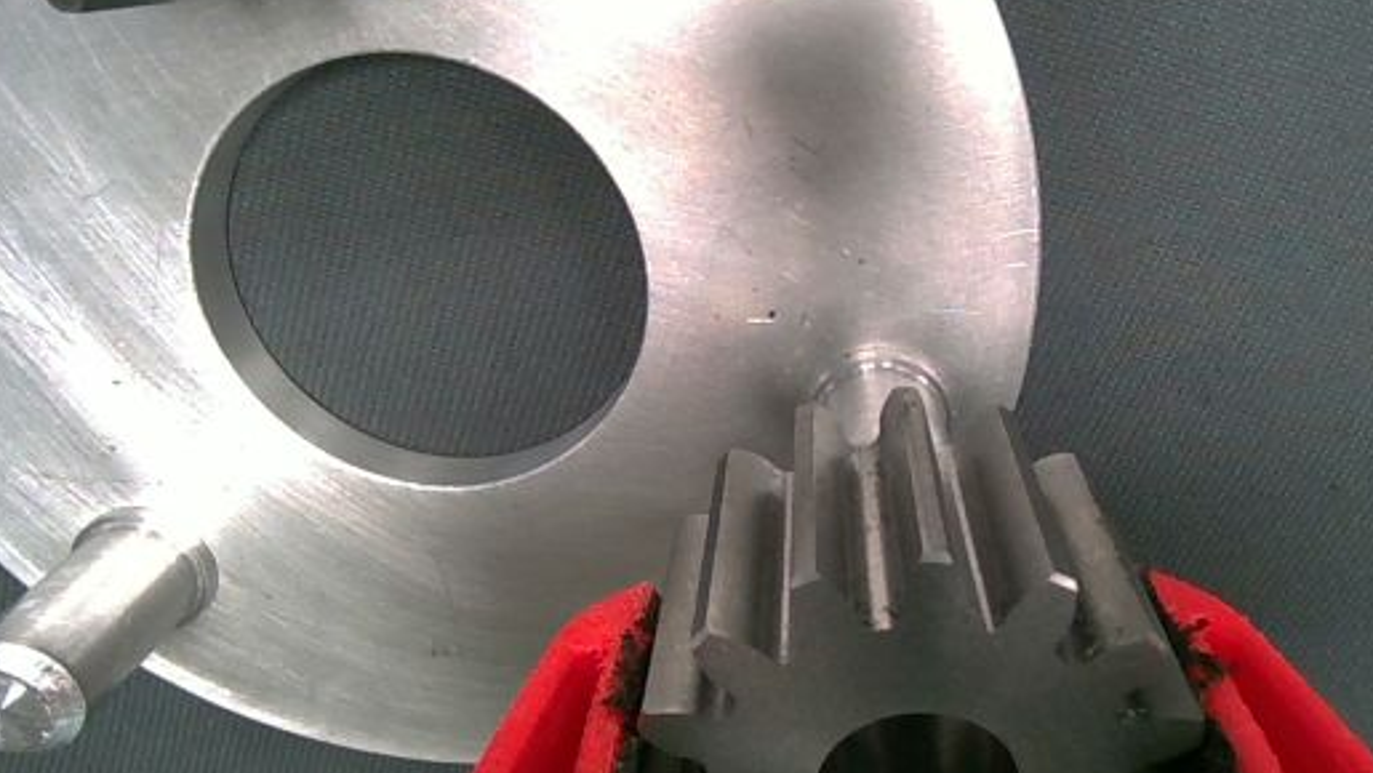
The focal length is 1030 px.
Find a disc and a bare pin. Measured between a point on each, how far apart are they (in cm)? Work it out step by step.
Disc: pixel (745, 57), depth ≈ 10.0 cm
Bare pin: pixel (62, 651), depth ≈ 10.3 cm
Gap across the image ≈ 9.1 cm
Depth gap = 10.3 - 10.0 = 0.3 cm
Straight-line distance = √(gap across the image² + depth gap²) = √(9.1² + 0.3²) = 9.1 cm
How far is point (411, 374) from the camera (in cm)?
12.0
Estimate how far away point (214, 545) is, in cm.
12.3
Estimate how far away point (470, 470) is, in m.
0.12
